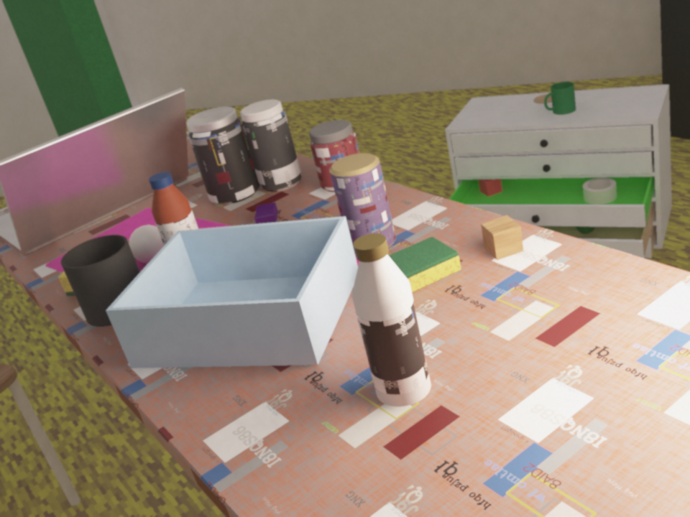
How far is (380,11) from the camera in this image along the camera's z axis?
4603 mm

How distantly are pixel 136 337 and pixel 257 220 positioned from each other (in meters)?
0.348

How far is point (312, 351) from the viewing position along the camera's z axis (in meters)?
0.829

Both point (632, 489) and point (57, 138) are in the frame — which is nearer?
point (632, 489)

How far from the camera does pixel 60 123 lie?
10.811ft

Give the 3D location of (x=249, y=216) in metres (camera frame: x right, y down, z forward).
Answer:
(-0.153, -0.067, 1.235)

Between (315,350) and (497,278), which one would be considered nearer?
(315,350)

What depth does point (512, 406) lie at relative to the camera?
2.336 feet

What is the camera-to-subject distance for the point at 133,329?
879 mm

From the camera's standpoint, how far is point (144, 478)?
2180 millimetres

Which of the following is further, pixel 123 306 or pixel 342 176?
pixel 342 176

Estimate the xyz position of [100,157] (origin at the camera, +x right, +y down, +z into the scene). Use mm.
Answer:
(-401, -166, 1268)

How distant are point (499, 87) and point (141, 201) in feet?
11.398

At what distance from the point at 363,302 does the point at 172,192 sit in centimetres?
44.4

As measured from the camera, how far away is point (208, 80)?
5.411 metres

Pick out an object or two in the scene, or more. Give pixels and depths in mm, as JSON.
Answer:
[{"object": "jar", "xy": [331, 147], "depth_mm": 1199}, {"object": "can", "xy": [362, 196], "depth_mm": 986}]

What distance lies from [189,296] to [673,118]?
9.517ft

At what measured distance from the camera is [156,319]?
2.829ft
